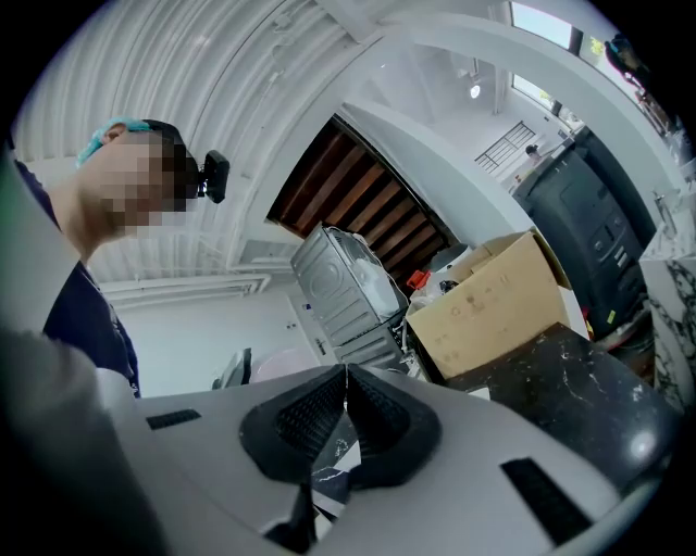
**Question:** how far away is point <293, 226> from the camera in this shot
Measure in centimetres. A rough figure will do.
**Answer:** Roughly 189 centimetres.

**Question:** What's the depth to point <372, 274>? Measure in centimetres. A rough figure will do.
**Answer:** Roughly 112 centimetres.

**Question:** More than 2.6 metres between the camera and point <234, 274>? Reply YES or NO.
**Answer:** NO.

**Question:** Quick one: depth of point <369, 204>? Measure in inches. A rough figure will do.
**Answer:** Roughly 72 inches.

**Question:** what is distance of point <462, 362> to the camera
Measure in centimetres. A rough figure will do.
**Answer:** Roughly 48 centimetres.

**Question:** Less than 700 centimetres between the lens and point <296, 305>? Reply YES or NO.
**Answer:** YES.

